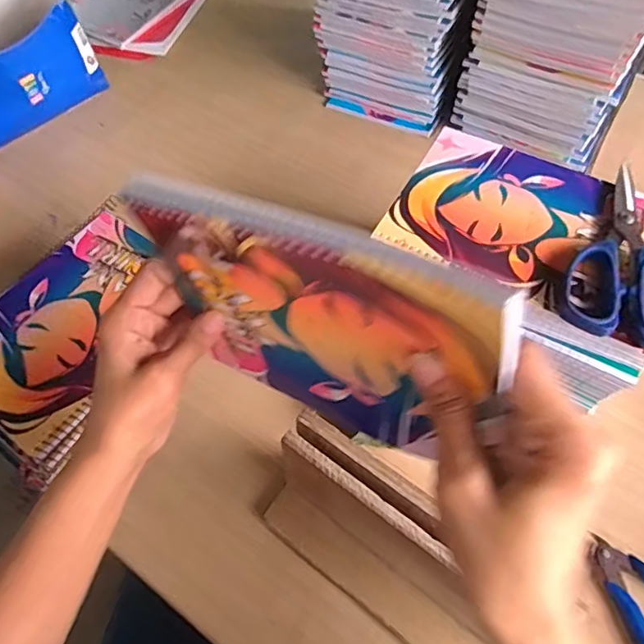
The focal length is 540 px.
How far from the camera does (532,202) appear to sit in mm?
434

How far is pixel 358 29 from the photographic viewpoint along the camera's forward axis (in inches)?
24.73

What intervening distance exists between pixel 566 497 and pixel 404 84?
58.3 centimetres

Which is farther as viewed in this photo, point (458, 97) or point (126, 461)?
point (458, 97)

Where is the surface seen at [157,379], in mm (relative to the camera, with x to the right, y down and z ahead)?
(-92, 31, 297)

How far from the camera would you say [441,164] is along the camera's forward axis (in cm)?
45.7

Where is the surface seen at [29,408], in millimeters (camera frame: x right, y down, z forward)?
(-228, 66, 410)

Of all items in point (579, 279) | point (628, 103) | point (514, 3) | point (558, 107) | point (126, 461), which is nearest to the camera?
point (126, 461)

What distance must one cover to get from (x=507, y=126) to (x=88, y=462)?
1.928ft

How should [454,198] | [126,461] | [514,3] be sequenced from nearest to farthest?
1. [126,461]
2. [454,198]
3. [514,3]

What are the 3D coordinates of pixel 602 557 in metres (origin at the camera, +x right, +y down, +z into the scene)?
(0.207, 0.174, 0.432)

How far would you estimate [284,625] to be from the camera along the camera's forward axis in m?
0.414

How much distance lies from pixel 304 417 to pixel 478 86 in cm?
46.7

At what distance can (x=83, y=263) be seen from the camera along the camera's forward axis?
1.579 feet

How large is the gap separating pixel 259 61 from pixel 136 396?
2.158ft

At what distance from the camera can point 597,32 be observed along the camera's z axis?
0.512 metres

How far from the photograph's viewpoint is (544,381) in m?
0.205

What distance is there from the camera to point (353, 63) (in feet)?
2.202

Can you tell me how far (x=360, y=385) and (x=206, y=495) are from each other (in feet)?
0.766

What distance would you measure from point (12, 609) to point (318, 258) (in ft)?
0.899

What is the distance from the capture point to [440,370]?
0.761 feet

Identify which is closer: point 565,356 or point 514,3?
point 565,356

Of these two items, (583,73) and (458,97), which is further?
(458,97)
